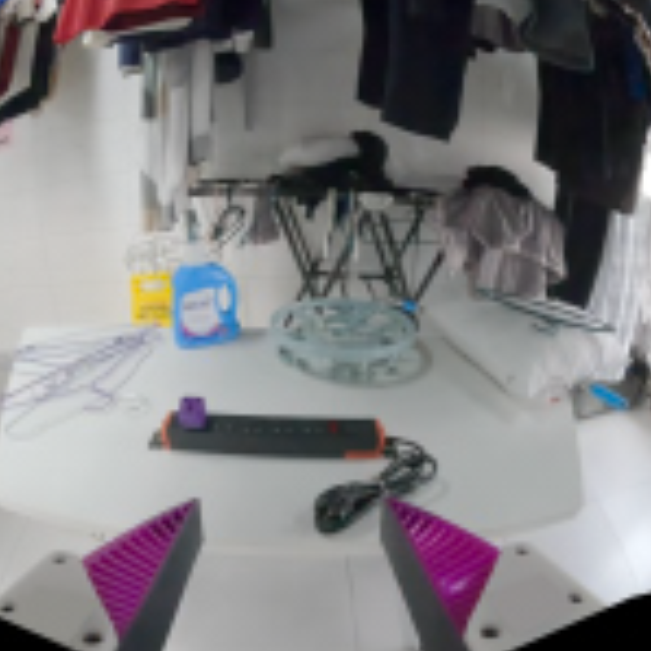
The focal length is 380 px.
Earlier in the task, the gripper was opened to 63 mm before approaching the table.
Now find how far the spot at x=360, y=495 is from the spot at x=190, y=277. 564mm
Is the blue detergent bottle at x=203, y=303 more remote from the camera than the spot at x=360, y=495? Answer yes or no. Yes
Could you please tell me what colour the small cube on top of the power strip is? Purple
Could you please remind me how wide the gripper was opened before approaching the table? 63 mm
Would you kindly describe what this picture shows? A gripper faces a white table holding household items, with clothes hanging in the background.
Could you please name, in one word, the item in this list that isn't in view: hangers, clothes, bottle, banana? Banana
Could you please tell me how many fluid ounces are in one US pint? 16 fluid ounces
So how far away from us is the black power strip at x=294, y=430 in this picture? 536mm
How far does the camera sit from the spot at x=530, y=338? 694mm
